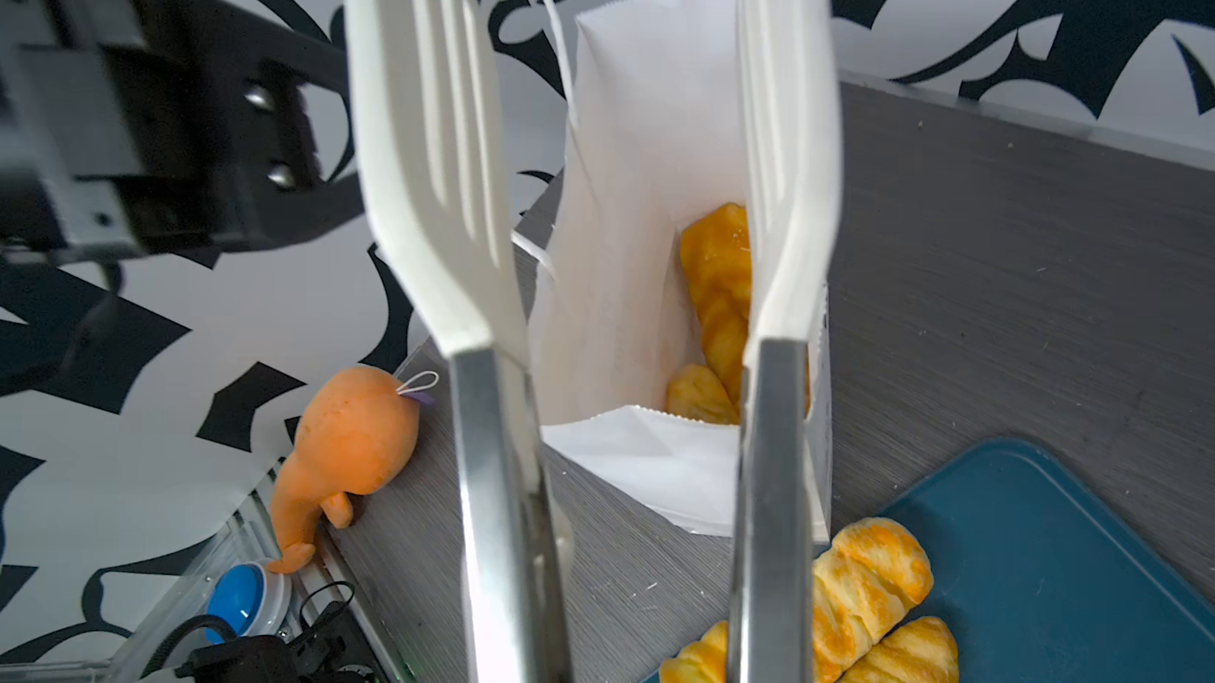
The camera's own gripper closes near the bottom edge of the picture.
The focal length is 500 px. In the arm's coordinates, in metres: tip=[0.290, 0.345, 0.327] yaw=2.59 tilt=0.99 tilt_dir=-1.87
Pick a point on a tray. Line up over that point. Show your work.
Tray: pixel (1128, 629)
Going straight down, the gripper lands at: (648, 670)
Gap right in the picture: about 0.192 m
Gap up in the picture: about 0.015 m
Picture right, in the arm's axes = (cos(yaw), sin(yaw)) = (cos(2.59), sin(2.59)) = (-0.852, 0.524)
Picture up, in the arm's axes = (-sin(yaw), cos(yaw)) = (-0.524, -0.852)
Move = gap right * picture right + gap up * picture up = 0.192 * (-0.852, 0.524) + 0.015 * (-0.524, -0.852) = (-0.171, 0.088) m
Goal = tip + move = (0.290, 0.345) + (-0.171, 0.088) = (0.119, 0.433) m
Distance to move = sqrt((-0.171)^2 + 0.088^2) = 0.192 m
Lined up before moving (within 0.02 m)? 0.192 >= 0.02, so no
